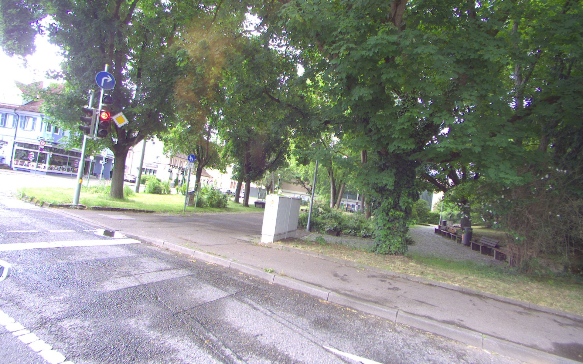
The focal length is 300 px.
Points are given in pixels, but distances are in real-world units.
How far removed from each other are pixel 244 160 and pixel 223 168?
10.2 metres

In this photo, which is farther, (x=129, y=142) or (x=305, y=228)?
(x=129, y=142)

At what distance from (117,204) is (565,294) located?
15.3 m

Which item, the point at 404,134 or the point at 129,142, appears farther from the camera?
the point at 129,142

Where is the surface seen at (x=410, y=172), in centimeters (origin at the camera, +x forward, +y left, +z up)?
(854, -335, 48)

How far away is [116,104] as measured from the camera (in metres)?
15.0

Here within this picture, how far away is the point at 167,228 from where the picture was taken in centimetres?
923

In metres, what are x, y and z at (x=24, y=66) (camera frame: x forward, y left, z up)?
(13.45, 12.05, 5.34)

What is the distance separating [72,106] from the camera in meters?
13.4

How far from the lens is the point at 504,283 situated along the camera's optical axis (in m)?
6.76

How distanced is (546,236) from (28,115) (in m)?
49.7

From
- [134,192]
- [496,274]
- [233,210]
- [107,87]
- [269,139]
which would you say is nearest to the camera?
[496,274]

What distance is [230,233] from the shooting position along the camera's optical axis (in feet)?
33.3

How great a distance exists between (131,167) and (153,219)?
55113mm

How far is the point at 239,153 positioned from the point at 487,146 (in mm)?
19697

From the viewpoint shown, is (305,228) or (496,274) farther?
(305,228)

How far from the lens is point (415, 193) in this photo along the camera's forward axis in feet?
27.1

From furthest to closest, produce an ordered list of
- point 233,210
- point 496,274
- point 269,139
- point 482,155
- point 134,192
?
point 269,139 > point 134,192 > point 233,210 > point 496,274 > point 482,155

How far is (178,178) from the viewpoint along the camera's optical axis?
63341 mm

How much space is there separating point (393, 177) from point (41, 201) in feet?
37.3

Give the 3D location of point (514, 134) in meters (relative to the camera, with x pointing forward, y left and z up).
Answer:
(6.83, -5.06, 1.23)

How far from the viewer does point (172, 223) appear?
1089 cm

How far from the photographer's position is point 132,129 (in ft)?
47.3
